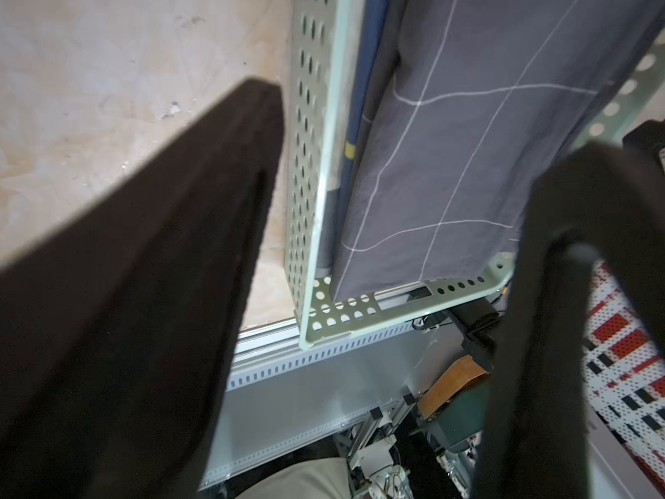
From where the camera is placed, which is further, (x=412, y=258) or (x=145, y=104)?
(x=412, y=258)

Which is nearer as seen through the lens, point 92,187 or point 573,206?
point 573,206

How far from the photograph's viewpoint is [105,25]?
0.175m

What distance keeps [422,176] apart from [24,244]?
0.276 m

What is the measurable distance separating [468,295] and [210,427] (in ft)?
1.073

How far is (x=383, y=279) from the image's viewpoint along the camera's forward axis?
11.22 inches

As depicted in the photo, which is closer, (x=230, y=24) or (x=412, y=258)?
(x=230, y=24)

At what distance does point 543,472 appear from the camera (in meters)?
0.062

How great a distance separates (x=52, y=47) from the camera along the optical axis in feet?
0.533

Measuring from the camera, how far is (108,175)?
180 millimetres

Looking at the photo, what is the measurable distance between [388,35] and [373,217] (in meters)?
0.116

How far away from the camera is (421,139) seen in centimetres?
20.5

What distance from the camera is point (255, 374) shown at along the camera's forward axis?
1.218 ft

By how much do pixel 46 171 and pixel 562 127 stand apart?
15.09 inches

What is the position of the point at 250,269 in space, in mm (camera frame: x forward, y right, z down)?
(83, -25, 6)

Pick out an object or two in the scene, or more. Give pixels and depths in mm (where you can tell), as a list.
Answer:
- pillowcase [471, 129]: 216 mm
- perforated basket wall [309, 173]

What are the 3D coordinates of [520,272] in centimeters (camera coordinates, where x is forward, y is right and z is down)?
(7.8, 4.9, 0.6)

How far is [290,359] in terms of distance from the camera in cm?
38.8
